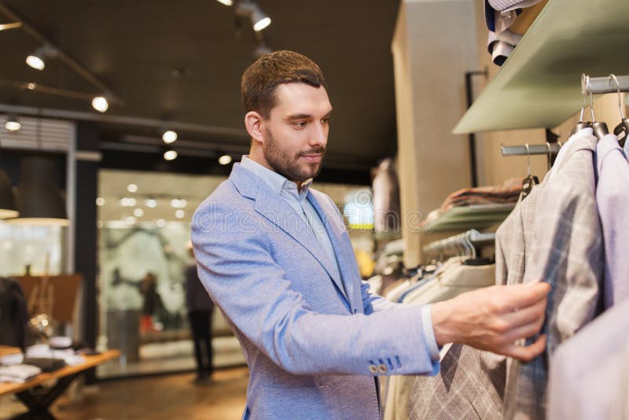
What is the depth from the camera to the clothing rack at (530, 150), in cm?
168.8
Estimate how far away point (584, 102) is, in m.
1.16
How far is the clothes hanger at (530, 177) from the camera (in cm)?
171.4
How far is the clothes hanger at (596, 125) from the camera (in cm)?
110.8
